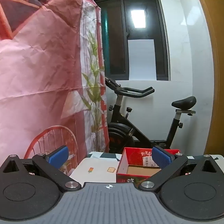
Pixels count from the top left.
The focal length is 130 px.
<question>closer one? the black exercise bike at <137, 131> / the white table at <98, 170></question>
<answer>the white table</answer>
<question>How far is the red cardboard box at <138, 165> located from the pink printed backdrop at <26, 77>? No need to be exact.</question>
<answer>27 inches</answer>
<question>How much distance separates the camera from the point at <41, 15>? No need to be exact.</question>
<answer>13 inches</answer>
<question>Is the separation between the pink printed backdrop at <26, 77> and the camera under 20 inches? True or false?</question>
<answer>true</answer>
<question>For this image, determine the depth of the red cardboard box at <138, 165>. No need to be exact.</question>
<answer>27 inches</answer>
